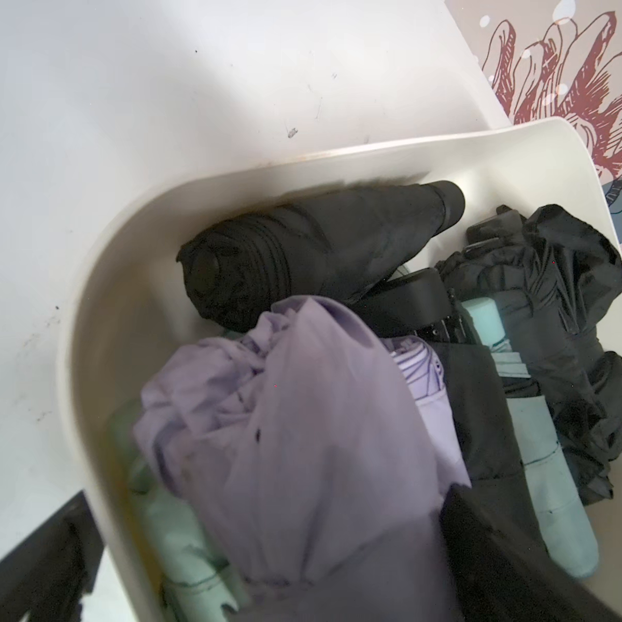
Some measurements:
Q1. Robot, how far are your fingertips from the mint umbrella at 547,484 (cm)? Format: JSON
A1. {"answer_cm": 19.1}

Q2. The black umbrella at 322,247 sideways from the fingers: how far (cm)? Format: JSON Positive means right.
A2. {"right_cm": 1.7}

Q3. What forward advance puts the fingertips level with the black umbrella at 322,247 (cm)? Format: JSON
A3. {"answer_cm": 6.0}

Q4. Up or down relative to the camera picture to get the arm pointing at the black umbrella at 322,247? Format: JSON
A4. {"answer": "up"}

